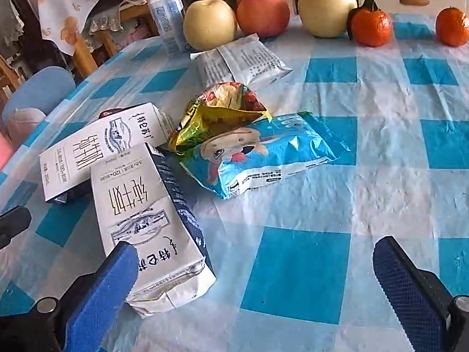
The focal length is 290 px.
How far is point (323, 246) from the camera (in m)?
0.17
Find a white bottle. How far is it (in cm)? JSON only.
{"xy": [164, 4], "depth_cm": 37.8}
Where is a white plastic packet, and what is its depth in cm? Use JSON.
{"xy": [247, 62], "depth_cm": 30.6}
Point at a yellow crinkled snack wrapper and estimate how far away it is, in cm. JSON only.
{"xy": [226, 107], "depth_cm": 22.2}
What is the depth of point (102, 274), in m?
0.08
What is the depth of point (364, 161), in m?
0.20
